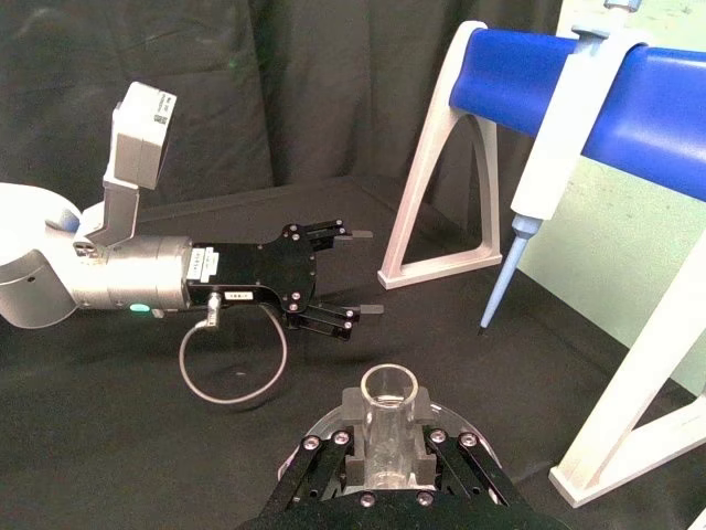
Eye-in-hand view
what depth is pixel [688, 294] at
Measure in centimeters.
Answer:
22.7cm
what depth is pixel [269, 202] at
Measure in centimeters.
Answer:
71.2cm
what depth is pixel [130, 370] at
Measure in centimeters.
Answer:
40.0cm
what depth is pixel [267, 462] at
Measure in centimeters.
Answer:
32.4cm
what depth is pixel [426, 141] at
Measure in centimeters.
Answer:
44.2cm
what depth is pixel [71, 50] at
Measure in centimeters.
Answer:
56.3cm
